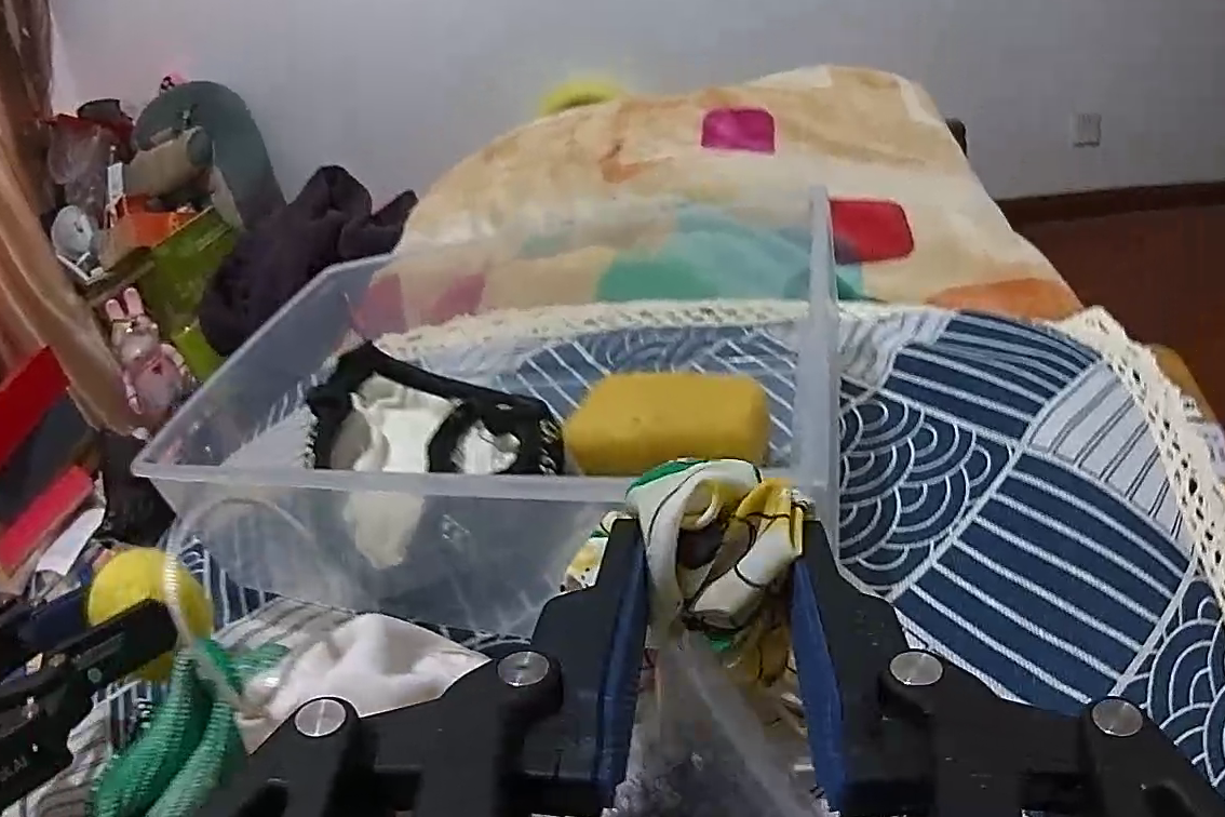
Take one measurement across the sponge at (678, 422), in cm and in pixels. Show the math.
True size ≈ 7.0 cm
Edges: (564, 426), (768, 420)
Size in pixels = sqrt((768 - 564)^2 + (426 - 420)^2) = 204 px
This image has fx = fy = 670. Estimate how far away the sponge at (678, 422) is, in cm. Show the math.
Depth = focal length * true size / size in pixels = 670 * 7.0 / 204 = 23.0 cm
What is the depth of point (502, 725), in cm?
6.7
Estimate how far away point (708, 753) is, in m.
0.11
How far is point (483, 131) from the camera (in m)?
1.52
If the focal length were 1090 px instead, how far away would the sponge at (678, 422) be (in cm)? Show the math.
Depth = focal length * true size / size in pixels = 1090 * 7.0 / 204 = 37.4 cm
